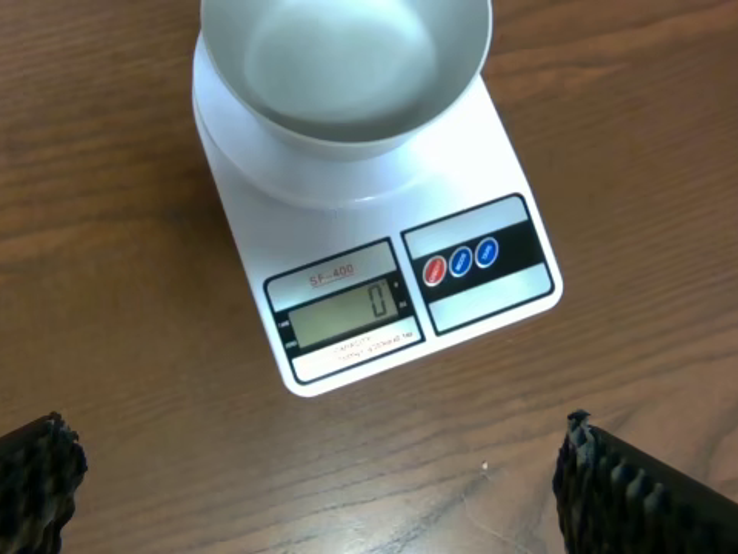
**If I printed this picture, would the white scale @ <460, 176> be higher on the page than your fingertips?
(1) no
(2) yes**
2

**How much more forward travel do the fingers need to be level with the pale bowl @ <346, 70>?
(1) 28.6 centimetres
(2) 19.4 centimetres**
2

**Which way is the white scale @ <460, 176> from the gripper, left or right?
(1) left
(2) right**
2

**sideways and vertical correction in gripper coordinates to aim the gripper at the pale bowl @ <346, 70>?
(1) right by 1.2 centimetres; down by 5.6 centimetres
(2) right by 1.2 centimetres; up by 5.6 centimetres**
2

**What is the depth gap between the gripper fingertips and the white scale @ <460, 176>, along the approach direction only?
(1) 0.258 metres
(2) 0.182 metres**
2

